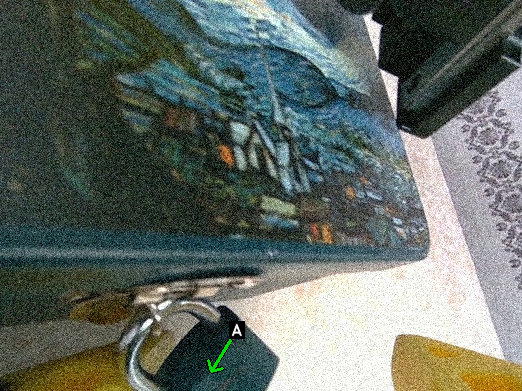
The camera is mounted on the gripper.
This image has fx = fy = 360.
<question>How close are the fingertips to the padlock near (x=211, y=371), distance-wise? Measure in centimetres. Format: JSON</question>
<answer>{"estimate_cm": 2.6}</answer>
